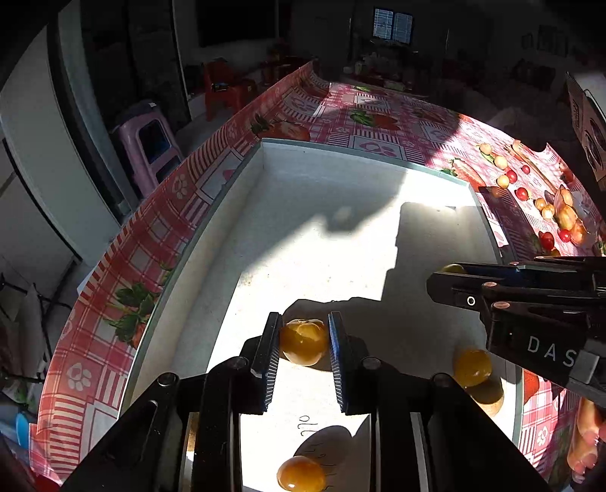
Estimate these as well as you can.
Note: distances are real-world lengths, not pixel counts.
Operator: how far away is point 427,149 from point 210,280
Round it. Tell me briefly.
Robot: Roughly 0.33 metres.
Operator: distance point 119,311 and point 327,394
Round it. Tell me briefly.
Robot: Best guess: 0.13 metres.
Operator: Tell me the distance from the viewpoint to point 427,149. Round it. Tell me briefly.
Robot: 0.29 metres, roughly.
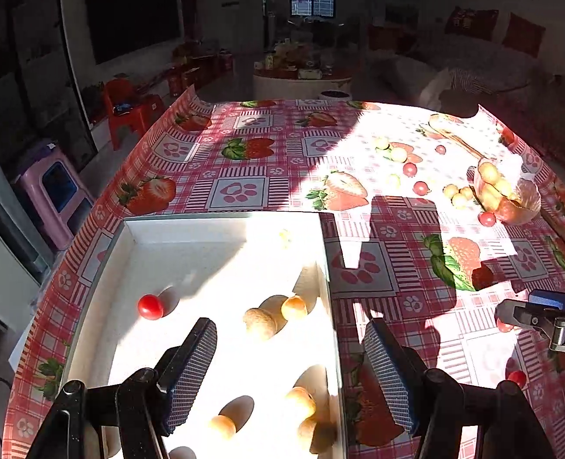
Operator: how far away is point 338,129 from point 417,377
Round it. Tell me briefly.
Robot: Roughly 0.49 metres.
Operator: distance point 233,453 and point 206,49
Round it. Tell me briefly.
Robot: Best guess: 4.05 metres.
Operator: Tell me the distance from the viewpoint to point 230,55. Round it. Tell me briefly.
Robot: 3.02 metres, roughly.
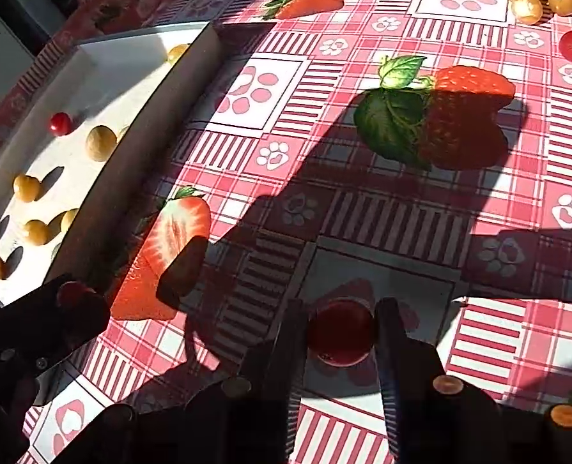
Operator: how far away is point 422,189 from point 78,77
Round it. Tell me briefly.
Robot: Roughly 0.38 metres.
Operator: distance point 394,291 and point 540,62
Round it. Tell me briefly.
Robot: Best guess: 0.16 metres.
Operator: Tell me the distance from the viewpoint to point 394,291. Round it. Tell me briefly.
Robot: 0.16 metres, roughly.
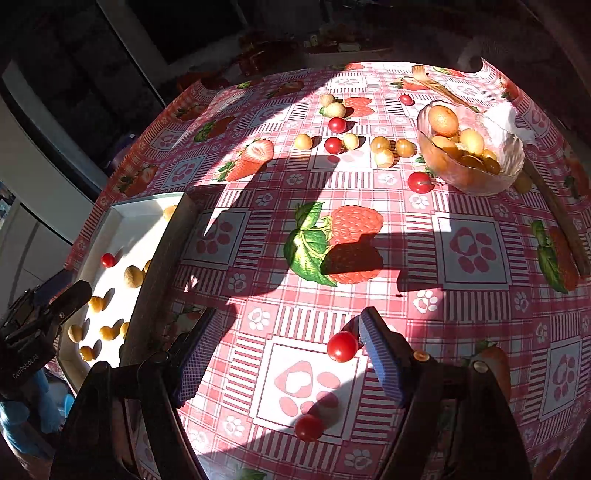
Operator: how far away is point 324,319 from point 272,134
Round it. Tell me briefly.
Robot: Roughly 0.27 metres.
Operator: distance point 453,284 and point 128,328
Round it. Tell me briefly.
Robot: Best guess: 0.29 metres.
Operator: Tell me the distance from the viewpoint to point 391,410. Round it. Tell me briefly.
Robot: 0.12 metres, roughly.
